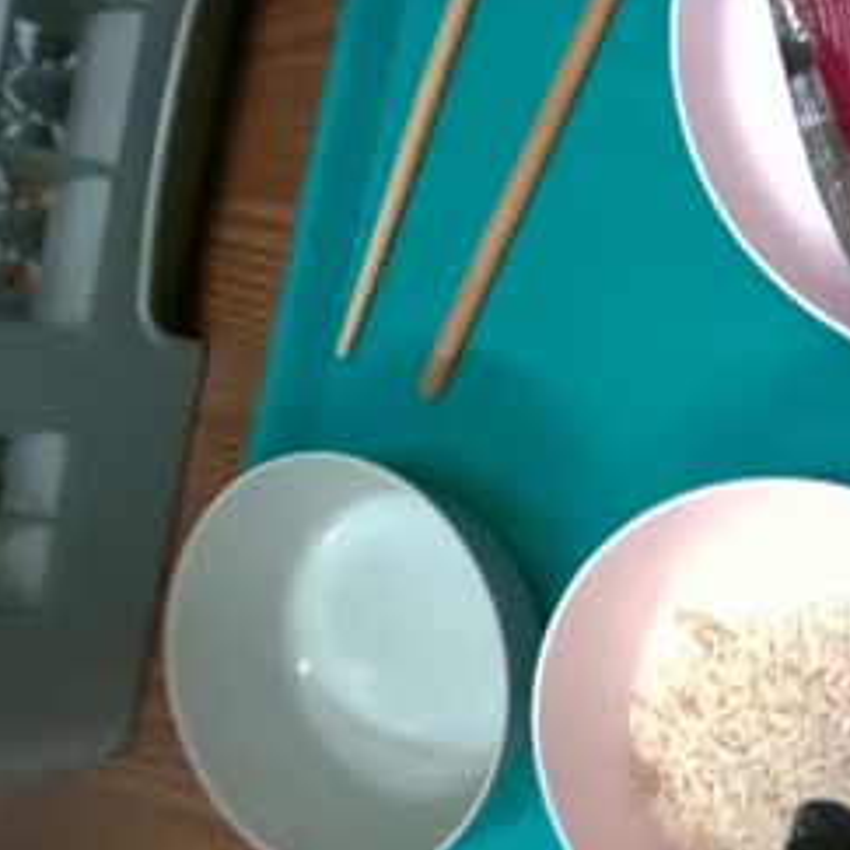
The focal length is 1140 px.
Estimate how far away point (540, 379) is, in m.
0.333
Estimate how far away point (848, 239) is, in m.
0.249
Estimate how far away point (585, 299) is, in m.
0.325
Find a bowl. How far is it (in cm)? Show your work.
Location: (351, 634)
Opposite edges: (252, 841), (426, 494)
Apparent size = sqrt((426 - 252)^2 + (841 - 494)^2) = 388 px
Real size: about 11.5 cm
Distance = focal length * real size / apparent size = 1140 * 11.5 / 388 = 33.8 cm
